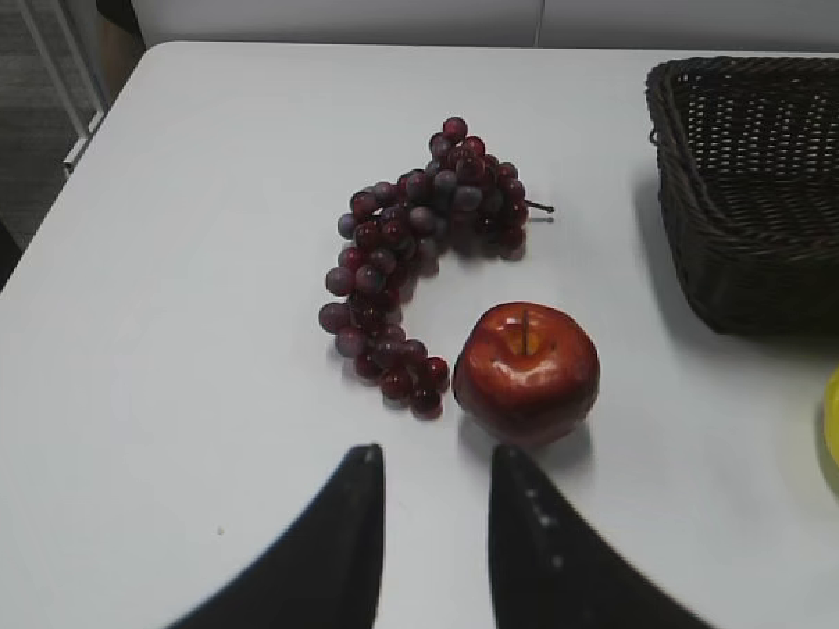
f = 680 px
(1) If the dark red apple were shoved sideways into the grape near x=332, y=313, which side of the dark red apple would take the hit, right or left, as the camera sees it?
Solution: Left
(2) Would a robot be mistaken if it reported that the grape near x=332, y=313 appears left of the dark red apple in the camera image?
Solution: No
